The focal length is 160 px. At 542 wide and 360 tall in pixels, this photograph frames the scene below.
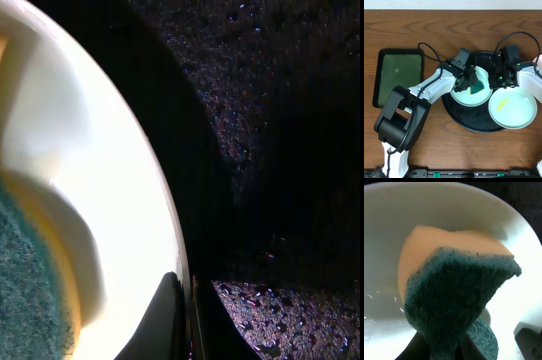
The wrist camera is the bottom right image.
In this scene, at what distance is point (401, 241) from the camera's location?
93 millimetres

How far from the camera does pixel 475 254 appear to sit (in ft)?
0.227

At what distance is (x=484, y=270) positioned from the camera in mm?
68

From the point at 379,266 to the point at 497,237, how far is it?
0.267 feet

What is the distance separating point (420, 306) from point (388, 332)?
0.057 m

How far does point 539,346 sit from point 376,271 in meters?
0.135

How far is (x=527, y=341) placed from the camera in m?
0.134

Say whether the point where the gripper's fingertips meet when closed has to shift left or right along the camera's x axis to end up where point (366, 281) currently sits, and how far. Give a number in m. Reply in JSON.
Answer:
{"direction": "left", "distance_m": 0.045}

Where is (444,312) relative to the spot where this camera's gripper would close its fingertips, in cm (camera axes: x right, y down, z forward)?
(0.4, -1.6, -2.6)

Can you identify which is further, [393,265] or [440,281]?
[393,265]

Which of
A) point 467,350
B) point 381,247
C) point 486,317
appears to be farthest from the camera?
point 486,317

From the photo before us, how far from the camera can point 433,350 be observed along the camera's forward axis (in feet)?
0.234

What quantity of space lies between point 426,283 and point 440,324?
19 millimetres

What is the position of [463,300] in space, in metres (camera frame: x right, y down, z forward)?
(0.004, 0.013, 0.069)

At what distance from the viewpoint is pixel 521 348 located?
0.454ft

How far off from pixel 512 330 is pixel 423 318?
10.1 centimetres

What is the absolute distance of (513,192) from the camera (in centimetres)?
10.4

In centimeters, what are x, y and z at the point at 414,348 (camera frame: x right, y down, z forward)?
(-1.5, 3.0, 6.1)

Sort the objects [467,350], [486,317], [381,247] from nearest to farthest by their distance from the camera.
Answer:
[467,350], [381,247], [486,317]

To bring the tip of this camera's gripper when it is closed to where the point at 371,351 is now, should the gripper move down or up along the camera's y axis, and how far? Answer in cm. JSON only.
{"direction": "down", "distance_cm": 2.3}

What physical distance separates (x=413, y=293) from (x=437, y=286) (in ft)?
0.036

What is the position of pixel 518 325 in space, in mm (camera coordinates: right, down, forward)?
(56, 47, 141)

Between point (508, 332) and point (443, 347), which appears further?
point (508, 332)

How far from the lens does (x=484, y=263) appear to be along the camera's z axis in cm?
6.8

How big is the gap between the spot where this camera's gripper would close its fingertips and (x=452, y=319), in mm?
29

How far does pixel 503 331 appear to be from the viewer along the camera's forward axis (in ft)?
0.470

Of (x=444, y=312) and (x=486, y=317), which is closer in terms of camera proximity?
(x=444, y=312)
